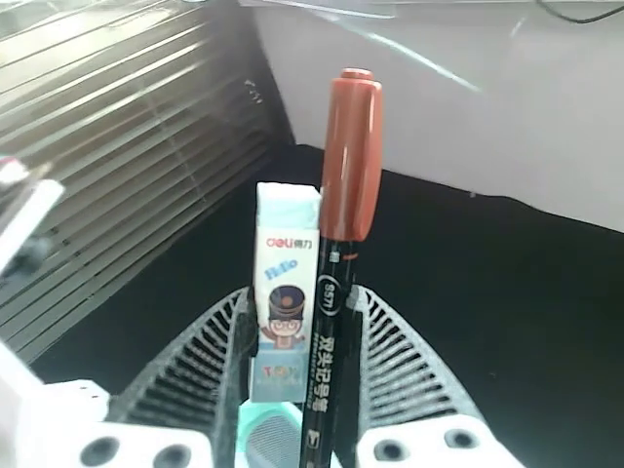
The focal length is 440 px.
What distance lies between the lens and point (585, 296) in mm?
453

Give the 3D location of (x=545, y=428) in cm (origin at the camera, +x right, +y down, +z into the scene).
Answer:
(20.0, 16.9, 37.3)

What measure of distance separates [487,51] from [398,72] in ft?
0.428

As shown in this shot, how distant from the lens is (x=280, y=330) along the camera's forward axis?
5.17 inches

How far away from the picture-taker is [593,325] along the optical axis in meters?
0.428

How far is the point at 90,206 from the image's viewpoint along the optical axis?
2.170 feet

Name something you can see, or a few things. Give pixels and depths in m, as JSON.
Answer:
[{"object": "marker", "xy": [348, 156], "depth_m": 0.116}]

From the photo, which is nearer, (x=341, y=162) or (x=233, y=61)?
(x=341, y=162)

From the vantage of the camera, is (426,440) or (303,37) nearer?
(426,440)

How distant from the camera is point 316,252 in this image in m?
0.126

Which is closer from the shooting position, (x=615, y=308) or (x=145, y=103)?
(x=615, y=308)

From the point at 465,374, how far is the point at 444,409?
1.255 feet

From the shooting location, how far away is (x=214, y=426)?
3.36 inches

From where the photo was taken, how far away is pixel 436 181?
666 millimetres

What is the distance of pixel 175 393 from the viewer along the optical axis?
0.298 feet

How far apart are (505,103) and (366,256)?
0.814 feet

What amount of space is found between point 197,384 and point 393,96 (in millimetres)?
580

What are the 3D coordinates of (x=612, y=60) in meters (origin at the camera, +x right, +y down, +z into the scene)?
(0.273, -0.148, 0.393)
